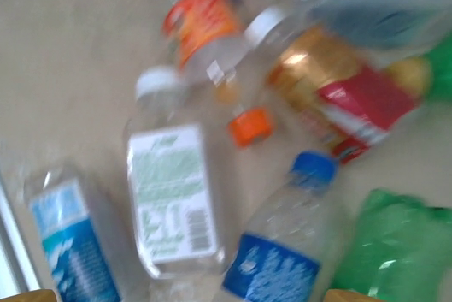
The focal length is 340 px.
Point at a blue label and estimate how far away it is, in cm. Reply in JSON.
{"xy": [269, 275], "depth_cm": 20.9}
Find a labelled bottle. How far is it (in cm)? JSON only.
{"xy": [98, 275], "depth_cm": 22.2}
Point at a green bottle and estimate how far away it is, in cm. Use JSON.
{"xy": [404, 247], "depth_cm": 20.4}
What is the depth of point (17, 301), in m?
0.083
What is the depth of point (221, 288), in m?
0.227
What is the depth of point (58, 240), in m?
0.226
